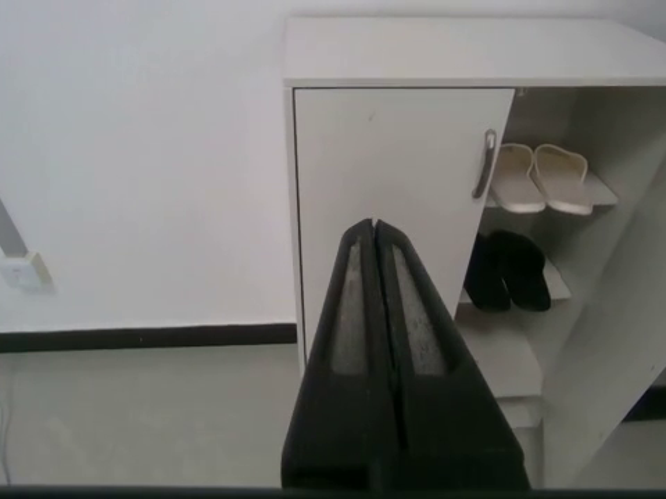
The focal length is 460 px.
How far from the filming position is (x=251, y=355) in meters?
1.14

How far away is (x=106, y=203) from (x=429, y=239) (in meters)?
0.62

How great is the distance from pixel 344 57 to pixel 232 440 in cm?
83.3

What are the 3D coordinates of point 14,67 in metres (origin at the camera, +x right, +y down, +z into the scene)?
(-0.493, -0.283, 0.706)

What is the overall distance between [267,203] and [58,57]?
16.02 inches

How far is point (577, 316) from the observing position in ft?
2.68

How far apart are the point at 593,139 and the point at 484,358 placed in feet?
1.61

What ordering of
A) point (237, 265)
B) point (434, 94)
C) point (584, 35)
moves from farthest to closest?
1. point (237, 265)
2. point (584, 35)
3. point (434, 94)

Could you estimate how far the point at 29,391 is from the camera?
1063mm

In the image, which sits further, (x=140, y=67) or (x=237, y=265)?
(x=237, y=265)

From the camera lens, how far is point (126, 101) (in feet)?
2.47

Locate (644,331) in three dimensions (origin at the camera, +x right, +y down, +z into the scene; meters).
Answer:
(0.469, 0.124, 0.673)

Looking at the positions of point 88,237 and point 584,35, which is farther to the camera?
point 88,237

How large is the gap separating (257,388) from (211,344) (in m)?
0.17

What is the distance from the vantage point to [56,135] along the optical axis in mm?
778

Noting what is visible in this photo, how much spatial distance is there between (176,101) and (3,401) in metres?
0.83

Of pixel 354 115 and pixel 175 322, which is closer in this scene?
pixel 354 115

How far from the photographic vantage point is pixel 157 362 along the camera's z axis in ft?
3.66

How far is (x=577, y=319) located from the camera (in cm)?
81.8

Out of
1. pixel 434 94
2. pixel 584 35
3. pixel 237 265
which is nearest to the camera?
pixel 434 94

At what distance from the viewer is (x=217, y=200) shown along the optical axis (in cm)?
88.5

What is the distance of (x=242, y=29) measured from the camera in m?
0.70

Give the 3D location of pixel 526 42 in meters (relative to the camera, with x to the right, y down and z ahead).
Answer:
(0.254, -0.272, 0.593)
